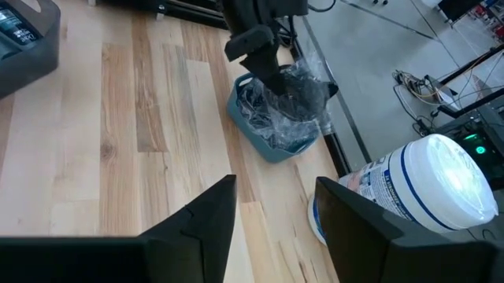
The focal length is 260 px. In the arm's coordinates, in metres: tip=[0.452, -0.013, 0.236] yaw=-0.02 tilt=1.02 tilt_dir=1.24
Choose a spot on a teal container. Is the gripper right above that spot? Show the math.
Teal container: pixel (276, 156)
Spot straight below the gripper: (165, 265)
Error right in the image: about 0.136 m
Error up in the image: about 0.165 m
Image right, in the arm's axes = (cos(yaw), sin(yaw)) = (cos(-0.02), sin(-0.02)) = (1.000, -0.020)
Image up, in the arm's axes = (-sin(yaw), cos(yaw)) = (0.020, 1.000)
Move = error right * image right + error up * image up = 0.136 * (1.000, -0.020) + 0.165 * (0.020, 1.000) = (0.139, 0.162) m
Goal = tip + move = (0.452, -0.013) + (0.139, 0.162) = (0.591, 0.149) m
Distance to move = sqrt(0.139^2 + 0.162^2) = 0.213 m
Lined up (within 0.02 m)? 0.213 >= 0.02, so no
